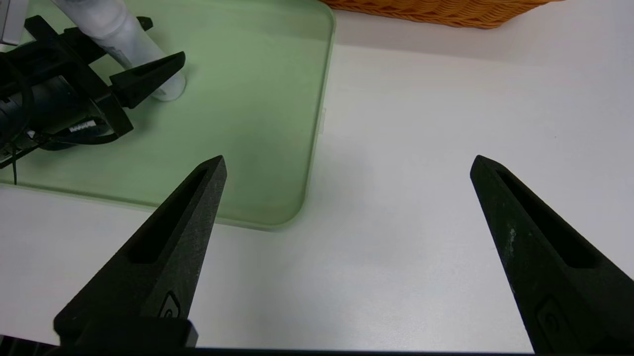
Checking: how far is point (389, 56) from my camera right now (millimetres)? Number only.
367

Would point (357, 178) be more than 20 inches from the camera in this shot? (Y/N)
N

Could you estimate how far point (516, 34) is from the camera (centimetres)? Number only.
36.8

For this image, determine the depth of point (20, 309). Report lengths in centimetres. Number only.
31.5

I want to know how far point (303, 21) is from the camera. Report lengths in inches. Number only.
14.9

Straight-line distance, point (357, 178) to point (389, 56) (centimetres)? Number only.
14.9

